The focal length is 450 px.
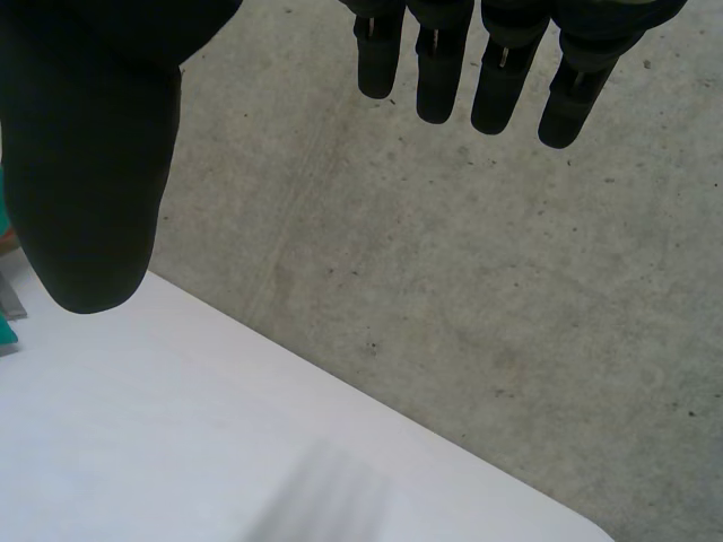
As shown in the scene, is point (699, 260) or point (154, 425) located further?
point (699, 260)

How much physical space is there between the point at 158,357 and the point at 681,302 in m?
0.69

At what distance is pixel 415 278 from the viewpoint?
677 mm

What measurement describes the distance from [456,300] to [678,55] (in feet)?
1.40

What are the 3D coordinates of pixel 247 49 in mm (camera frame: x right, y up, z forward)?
(-174, 348, 704)

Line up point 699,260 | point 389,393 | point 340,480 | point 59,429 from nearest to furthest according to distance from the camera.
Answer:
point 59,429
point 340,480
point 699,260
point 389,393

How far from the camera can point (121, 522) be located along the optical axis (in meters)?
0.33

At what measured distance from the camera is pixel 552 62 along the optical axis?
0.60 metres

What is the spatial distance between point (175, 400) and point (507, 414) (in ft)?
1.53

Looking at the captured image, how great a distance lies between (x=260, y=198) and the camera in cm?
72.6

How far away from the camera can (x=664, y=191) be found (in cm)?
58.3

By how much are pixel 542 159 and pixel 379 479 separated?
18.50 inches

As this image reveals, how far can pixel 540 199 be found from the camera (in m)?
0.62

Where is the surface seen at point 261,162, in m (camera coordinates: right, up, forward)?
(-0.155, 0.170, 0.718)

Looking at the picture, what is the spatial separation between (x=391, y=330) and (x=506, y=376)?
0.18 meters

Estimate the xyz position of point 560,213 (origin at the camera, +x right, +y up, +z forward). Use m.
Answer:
(0.283, 0.074, 0.617)

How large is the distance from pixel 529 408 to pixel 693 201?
356 millimetres

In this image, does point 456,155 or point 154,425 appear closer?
point 154,425

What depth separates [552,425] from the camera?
649mm

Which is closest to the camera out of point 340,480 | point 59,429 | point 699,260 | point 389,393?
point 59,429

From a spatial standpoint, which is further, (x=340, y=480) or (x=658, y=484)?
(x=658, y=484)

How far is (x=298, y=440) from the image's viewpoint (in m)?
0.52

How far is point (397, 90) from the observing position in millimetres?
653
